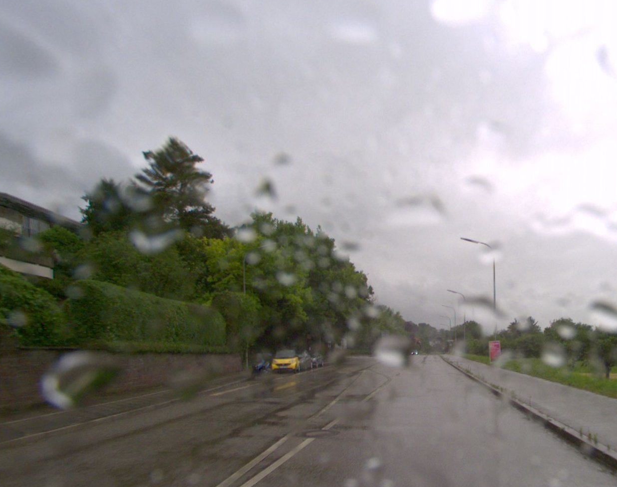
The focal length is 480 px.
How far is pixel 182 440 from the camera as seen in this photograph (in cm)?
827

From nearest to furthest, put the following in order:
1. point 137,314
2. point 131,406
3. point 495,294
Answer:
point 131,406 → point 137,314 → point 495,294

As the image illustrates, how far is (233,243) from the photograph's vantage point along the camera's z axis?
41.8m

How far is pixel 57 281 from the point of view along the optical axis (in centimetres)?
3437

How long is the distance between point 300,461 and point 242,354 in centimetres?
2860

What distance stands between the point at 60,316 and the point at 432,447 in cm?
1567

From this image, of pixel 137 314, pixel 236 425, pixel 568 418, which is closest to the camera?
pixel 568 418

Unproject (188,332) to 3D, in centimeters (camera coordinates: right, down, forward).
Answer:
(-536, 418, 2383)

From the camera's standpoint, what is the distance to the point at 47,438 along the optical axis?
9.08m

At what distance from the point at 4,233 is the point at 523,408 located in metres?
28.8

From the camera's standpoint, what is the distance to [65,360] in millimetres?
14876

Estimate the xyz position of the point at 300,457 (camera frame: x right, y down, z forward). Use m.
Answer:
(-0.12, 2.85, 6.34)

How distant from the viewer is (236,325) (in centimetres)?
3082

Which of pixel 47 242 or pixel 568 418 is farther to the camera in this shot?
pixel 47 242

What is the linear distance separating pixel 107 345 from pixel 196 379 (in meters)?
8.37

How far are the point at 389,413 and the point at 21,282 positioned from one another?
41.5ft

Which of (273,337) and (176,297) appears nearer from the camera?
(176,297)

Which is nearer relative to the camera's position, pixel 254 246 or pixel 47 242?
pixel 47 242

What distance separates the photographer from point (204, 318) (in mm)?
25832

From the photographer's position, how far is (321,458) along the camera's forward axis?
256 inches

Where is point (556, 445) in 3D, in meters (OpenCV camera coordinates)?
(3.66, 2.90, 6.22)

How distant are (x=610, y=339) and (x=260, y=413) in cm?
3665

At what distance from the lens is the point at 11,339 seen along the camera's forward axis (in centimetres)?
1315
